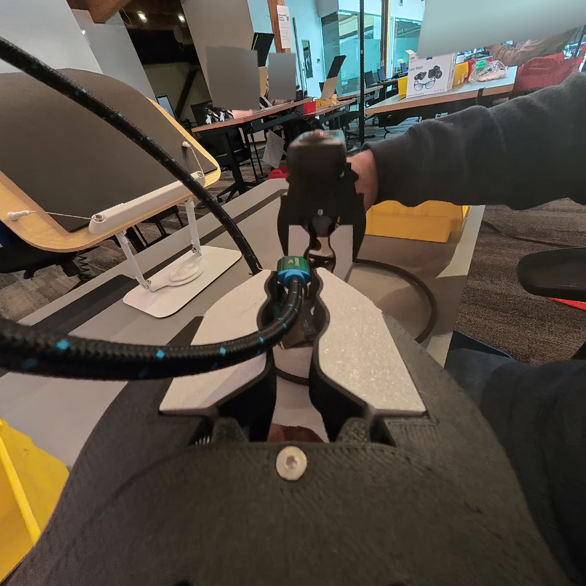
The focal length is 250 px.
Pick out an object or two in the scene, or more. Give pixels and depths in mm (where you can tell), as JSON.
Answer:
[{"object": "green-and-blue hdmi plug", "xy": [292, 269], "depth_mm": 131}, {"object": "braided black cable", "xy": [133, 355]}]

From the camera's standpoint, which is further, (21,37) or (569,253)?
(21,37)

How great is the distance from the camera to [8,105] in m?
0.37

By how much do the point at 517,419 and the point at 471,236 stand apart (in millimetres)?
331

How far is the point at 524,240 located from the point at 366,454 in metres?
2.04

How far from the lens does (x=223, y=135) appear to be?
241.0 cm

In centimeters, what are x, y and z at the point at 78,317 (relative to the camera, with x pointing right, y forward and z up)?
(-42.7, 49.0, -4.9)

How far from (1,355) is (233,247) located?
58.3cm

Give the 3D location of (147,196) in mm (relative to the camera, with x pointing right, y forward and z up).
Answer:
(-228, 386, 151)

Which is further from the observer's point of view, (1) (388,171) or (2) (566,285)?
(1) (388,171)

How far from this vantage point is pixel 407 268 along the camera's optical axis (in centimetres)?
41.0

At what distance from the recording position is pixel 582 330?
1.00 m

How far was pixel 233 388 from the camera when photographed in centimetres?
6.7

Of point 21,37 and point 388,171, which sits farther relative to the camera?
point 21,37

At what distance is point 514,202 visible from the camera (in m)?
0.32

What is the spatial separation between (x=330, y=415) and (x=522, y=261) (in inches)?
13.20

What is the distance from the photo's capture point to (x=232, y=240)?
0.63 m

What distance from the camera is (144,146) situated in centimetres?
11.1
